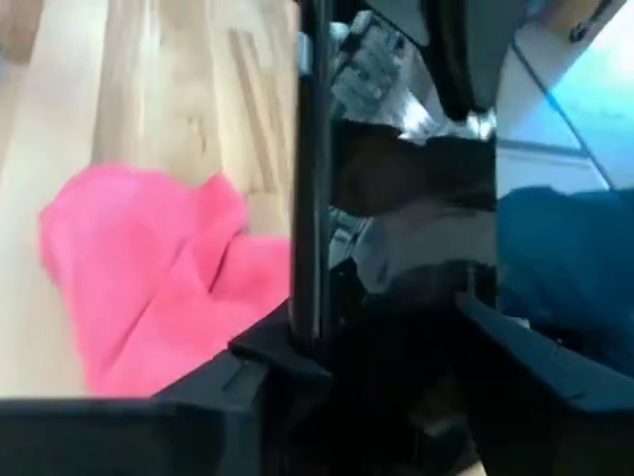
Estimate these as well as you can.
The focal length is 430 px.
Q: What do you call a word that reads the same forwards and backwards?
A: A palindrome
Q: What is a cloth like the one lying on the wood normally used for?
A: Wiping or drying things
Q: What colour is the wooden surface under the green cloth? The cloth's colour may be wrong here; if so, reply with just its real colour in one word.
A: Pink
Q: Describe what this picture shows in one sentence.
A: A blurry close view shows a crumpled pink cloth on a pale wooden surface, with dark gripper parts and a shiny black panel in front and something blue at the right.
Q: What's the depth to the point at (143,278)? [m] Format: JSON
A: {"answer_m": 0.269}
